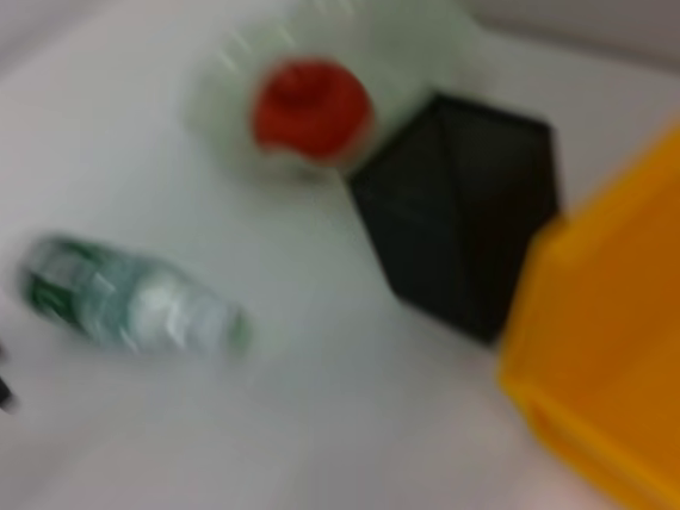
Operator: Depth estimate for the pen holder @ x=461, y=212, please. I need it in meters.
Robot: 0.316 m.
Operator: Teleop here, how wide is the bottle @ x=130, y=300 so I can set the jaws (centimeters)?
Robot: 5.9 cm.
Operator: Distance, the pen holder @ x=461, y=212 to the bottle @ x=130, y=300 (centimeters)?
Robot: 19.8 cm.
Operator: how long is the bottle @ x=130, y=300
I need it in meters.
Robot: 0.147 m.
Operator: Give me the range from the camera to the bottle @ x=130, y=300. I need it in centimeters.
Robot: 41.1 cm.
